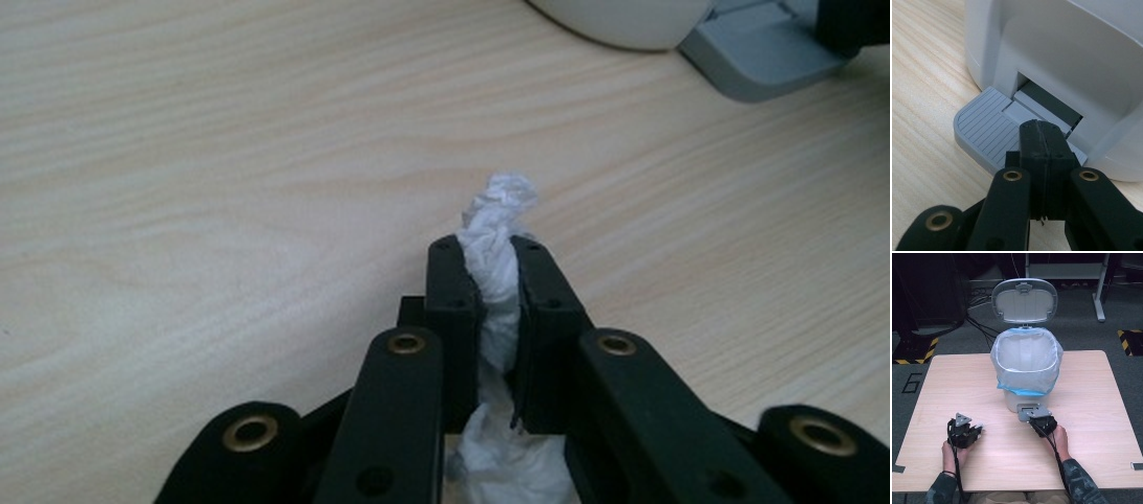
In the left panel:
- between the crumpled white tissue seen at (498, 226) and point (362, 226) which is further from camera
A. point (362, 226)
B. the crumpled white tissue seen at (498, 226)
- A
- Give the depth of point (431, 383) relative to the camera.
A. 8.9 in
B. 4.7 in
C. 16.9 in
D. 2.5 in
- D
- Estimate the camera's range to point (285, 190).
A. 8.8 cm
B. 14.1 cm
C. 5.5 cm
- B
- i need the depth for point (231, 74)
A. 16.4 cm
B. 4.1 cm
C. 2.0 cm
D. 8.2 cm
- A
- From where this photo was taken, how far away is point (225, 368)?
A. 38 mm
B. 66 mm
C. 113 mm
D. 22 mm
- C
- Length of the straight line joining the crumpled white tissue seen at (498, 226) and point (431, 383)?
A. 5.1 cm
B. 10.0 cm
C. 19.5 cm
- A
